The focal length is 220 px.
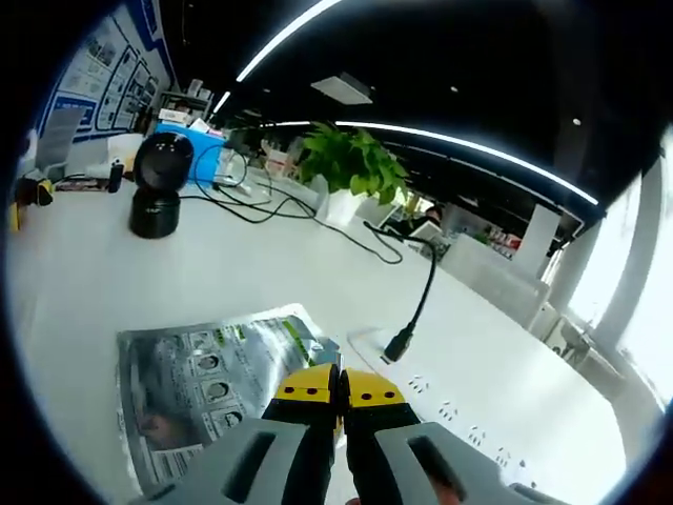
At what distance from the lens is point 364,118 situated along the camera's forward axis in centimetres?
430.2

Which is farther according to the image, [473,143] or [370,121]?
[370,121]

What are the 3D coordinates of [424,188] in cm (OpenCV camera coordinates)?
(185.6, -177.2, 520.9)

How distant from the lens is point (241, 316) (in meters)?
0.178

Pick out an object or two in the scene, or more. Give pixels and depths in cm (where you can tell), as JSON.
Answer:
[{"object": "silver pouch", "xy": [200, 384], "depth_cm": 9.9}, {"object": "counter", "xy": [126, 284]}, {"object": "black scanner", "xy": [160, 185]}]

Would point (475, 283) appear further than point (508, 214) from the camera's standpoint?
No

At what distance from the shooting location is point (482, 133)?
270.4cm

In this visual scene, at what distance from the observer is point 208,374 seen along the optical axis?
0.359ft

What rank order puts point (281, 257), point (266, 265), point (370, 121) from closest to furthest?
point (266, 265)
point (281, 257)
point (370, 121)

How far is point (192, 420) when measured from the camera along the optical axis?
0.247 ft

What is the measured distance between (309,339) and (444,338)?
21.0 cm

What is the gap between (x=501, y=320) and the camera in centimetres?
48.2

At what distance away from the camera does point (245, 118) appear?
4873 mm

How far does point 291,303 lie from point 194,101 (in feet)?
19.215

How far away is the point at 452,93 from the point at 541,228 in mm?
3412

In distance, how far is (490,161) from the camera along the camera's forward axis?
11.476 ft

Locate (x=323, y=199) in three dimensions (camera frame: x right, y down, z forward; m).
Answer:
(-0.086, -0.190, 0.687)

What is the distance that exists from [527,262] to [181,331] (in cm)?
523.0
